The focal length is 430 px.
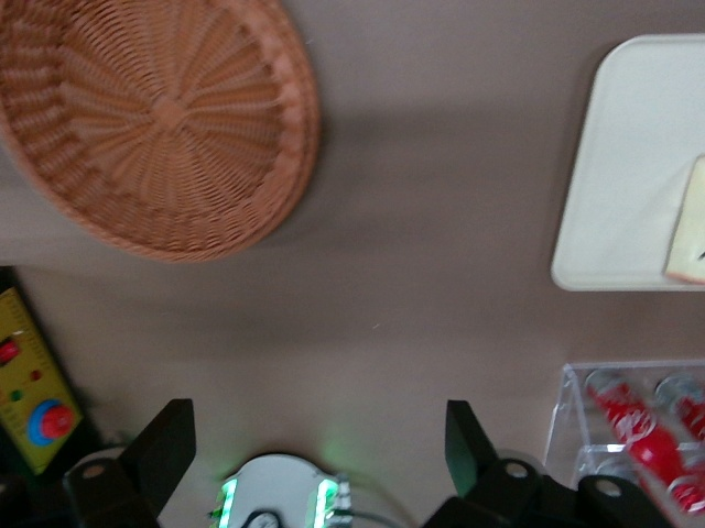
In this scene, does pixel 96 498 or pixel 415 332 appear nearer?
pixel 96 498

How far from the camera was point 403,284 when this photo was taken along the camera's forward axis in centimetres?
52.3

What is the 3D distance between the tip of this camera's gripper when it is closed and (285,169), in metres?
0.307

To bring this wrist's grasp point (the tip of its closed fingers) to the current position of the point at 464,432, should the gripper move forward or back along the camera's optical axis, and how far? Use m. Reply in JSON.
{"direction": "back", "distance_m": 0.040}

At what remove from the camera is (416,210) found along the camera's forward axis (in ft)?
1.559

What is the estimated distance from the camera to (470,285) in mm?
521

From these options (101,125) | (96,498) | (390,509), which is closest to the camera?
(96,498)

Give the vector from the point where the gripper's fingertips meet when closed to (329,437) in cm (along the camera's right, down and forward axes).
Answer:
(-2.8, 20.8, 49.8)

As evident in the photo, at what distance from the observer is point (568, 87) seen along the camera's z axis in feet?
1.341

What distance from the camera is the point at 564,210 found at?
470 mm

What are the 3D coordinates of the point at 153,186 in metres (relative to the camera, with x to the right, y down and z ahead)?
(-0.217, -0.090, 0.457)

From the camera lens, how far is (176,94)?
41.1cm

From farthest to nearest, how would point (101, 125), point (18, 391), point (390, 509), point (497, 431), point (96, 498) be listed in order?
point (390, 509) > point (497, 431) > point (18, 391) > point (101, 125) > point (96, 498)

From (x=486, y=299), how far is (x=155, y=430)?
462 millimetres

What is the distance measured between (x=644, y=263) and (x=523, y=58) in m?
0.280

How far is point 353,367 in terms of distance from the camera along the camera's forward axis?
0.592 metres

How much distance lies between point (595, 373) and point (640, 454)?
0.118 metres

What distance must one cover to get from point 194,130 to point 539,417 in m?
0.596

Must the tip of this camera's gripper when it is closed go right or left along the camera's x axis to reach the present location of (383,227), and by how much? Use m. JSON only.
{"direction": "right", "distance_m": 0.044}

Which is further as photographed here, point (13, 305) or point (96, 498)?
point (13, 305)

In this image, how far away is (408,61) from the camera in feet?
1.318

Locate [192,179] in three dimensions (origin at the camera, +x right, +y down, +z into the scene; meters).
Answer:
(-0.173, -0.095, 0.451)

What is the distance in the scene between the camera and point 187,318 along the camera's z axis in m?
0.559

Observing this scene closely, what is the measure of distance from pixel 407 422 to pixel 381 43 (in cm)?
50.8

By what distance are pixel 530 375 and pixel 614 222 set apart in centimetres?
23.4

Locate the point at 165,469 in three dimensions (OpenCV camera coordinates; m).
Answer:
(-0.056, 0.059, 0.126)
